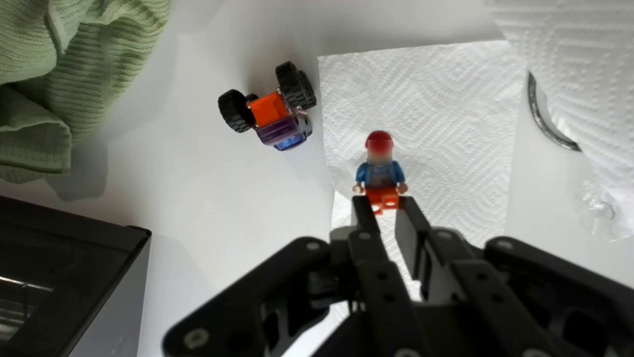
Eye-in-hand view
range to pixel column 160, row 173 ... 31.2 centimetres
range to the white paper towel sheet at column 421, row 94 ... 27.8 centimetres
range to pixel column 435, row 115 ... 28.4 centimetres
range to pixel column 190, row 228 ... 33.3 centimetres
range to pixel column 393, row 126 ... 28.7 centimetres
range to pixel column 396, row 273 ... 9.9 centimetres
